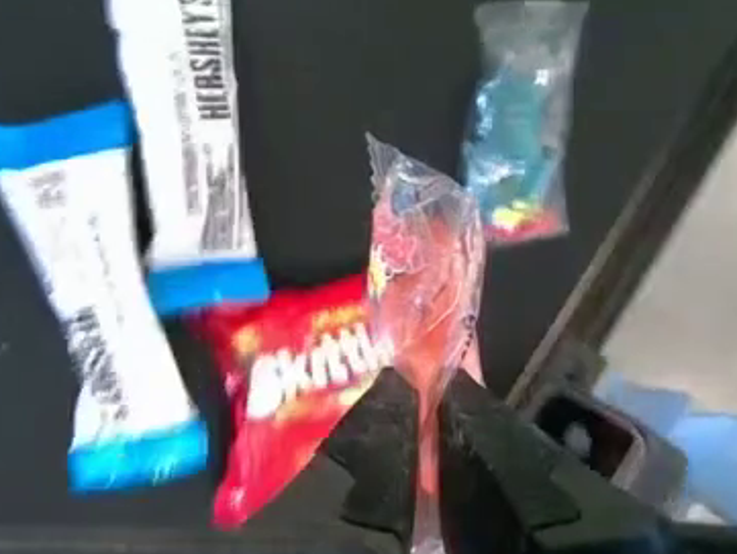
### Please tell me whether the spot at pixel (348, 170) or the spot at pixel (139, 432) is farther from the camera.
spot at pixel (348, 170)

### Tell me the distance from the camera to the spot at pixel (603, 148). Report lengths in millimetres. Leave out the unit.
225

### If I'm looking through this camera, how far away is the spot at pixel (654, 326) in millimetres? Leave out the unit.
1359

### From the spot at pixel (201, 162), how far is the spot at pixel (348, 170) in millimetres? Leave out the unit.
47

### How much distance separates the camera from the spot at pixel (201, 162) in millimetres? Leave out the unit.
159

### Less than 400 mm between the lens and the spot at pixel (374, 13)?
Yes.

### How far is the spot at pixel (72, 107) from where the picture was taken in millimetres? Leave out the unit.
161

### What's the straight distance from the spot at pixel (603, 148) over to the spot at pixel (139, 432) in millimetres? Leave out the unit.
171

